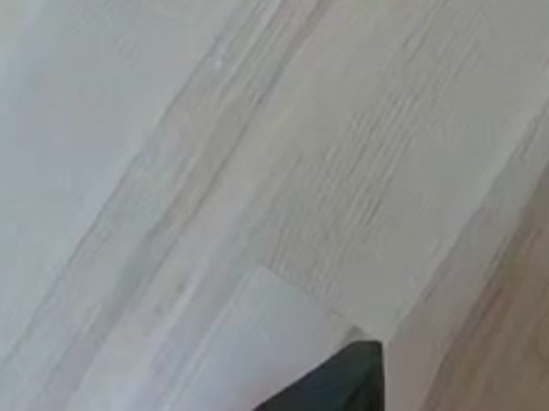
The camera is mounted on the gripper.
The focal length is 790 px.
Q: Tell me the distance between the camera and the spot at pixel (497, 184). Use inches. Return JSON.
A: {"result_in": 8.2}
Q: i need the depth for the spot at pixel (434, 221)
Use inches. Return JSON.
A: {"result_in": 8.4}
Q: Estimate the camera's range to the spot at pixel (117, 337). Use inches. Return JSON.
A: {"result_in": 9.2}
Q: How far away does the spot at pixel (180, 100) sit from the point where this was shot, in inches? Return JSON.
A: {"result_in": 9.2}
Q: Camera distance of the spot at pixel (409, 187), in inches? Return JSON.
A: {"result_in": 8.5}
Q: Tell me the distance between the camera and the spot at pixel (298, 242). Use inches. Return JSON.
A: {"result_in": 8.7}
